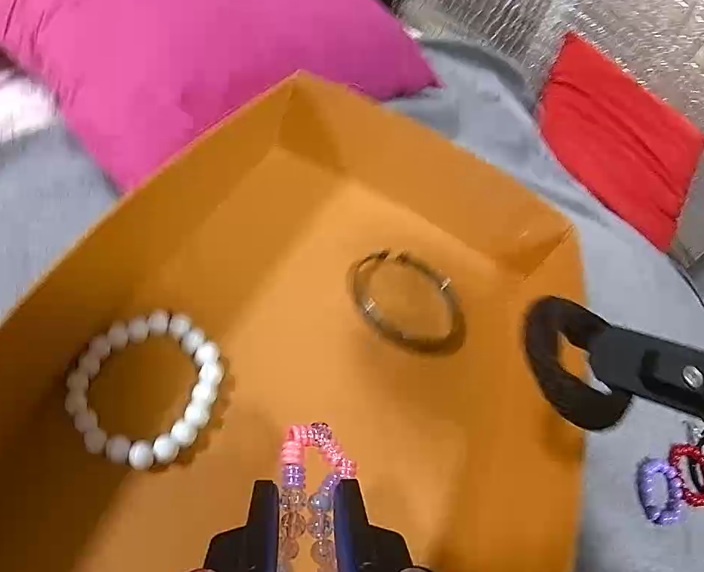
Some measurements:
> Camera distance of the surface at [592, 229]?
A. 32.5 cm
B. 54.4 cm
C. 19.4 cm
B
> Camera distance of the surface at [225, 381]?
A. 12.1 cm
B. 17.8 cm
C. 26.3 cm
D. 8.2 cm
B
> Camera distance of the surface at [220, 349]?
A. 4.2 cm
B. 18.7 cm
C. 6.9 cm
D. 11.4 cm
B
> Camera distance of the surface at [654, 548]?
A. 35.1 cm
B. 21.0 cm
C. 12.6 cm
B
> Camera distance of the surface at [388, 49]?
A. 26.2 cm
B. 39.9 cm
B
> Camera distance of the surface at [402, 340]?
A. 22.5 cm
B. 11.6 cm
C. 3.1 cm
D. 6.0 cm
A
